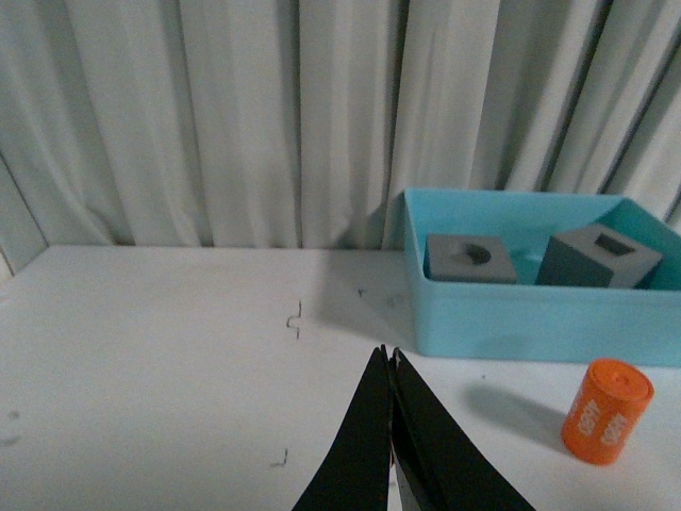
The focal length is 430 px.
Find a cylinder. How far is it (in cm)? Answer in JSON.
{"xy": [607, 411], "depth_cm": 32.4}
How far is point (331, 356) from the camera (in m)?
0.466
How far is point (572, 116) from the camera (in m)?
0.556
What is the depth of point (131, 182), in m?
0.574
